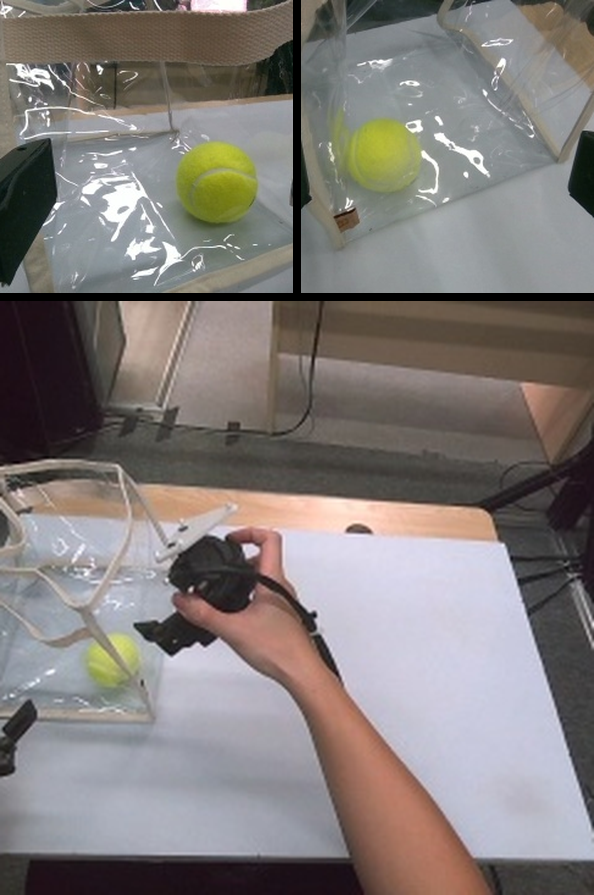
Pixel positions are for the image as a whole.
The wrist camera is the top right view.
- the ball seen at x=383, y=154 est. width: 65 mm.
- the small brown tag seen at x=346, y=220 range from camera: 204 mm.
